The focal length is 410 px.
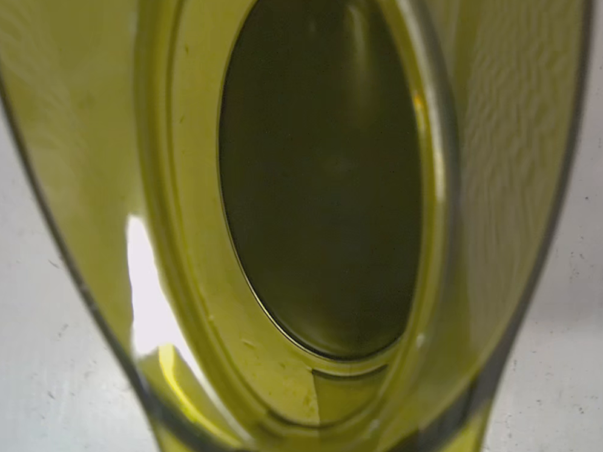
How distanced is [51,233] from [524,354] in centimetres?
23.6

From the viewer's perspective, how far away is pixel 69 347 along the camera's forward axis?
20.5cm

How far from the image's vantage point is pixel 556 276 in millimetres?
185

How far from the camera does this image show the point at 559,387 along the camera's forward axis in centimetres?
18.6

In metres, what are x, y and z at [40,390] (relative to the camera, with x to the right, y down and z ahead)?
(-0.132, 0.078, 0.206)

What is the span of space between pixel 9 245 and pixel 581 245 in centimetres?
27.6

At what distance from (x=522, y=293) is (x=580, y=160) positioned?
6.3cm

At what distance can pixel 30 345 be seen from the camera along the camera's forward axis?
0.21m

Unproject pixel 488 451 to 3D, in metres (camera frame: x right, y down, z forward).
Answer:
(0.089, 0.100, 0.189)

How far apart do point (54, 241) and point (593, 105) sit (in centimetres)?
26.4

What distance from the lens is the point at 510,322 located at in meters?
0.19

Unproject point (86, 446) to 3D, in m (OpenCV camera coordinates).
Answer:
(-0.108, 0.104, 0.205)

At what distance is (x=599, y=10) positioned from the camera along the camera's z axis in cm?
18.2

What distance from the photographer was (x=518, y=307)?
0.612ft

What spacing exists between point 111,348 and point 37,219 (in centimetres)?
7.1

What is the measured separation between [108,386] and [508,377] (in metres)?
0.20

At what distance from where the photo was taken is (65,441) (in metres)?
0.21

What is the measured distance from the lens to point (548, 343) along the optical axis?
186mm
